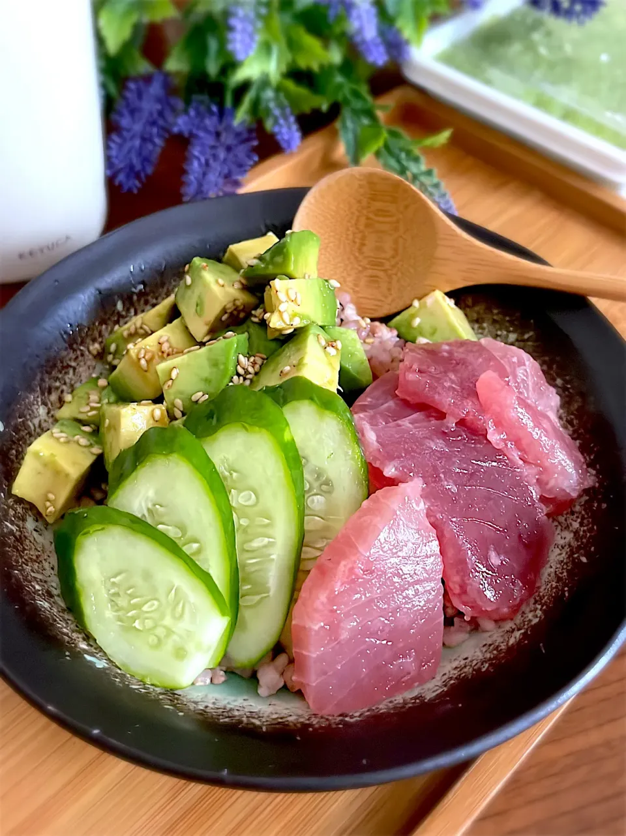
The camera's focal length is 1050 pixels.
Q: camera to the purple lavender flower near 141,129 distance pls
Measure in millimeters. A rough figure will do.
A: 399 mm
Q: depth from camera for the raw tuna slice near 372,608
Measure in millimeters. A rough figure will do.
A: 248 mm
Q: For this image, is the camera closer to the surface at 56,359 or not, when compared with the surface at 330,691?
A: No
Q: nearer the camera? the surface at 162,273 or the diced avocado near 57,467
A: The diced avocado near 57,467
